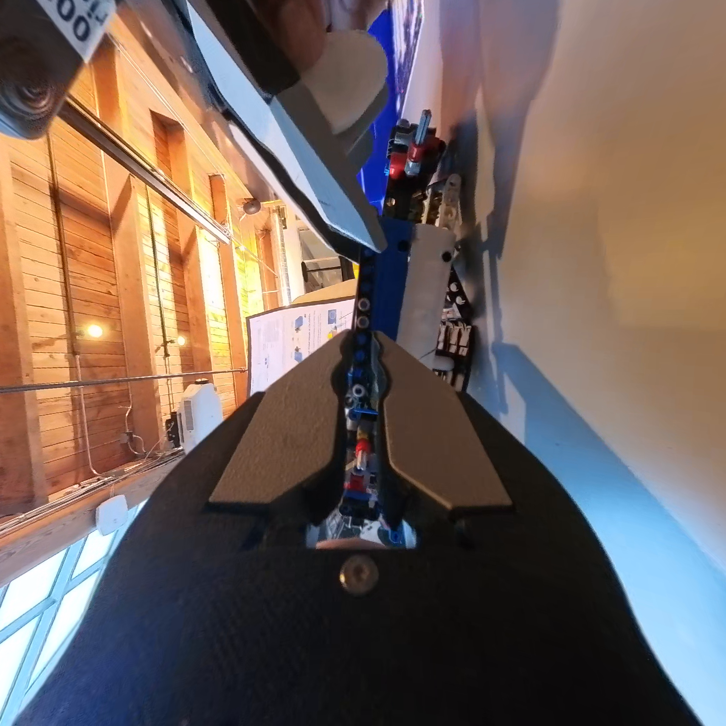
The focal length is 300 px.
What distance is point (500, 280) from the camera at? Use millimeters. about 131 millimeters
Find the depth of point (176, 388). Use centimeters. about 414.4 centimeters
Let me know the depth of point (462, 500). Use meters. about 0.065 meters
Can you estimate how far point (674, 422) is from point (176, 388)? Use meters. about 4.856 meters
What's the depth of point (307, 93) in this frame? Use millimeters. about 109 millimeters
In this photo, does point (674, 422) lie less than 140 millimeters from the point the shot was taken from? yes
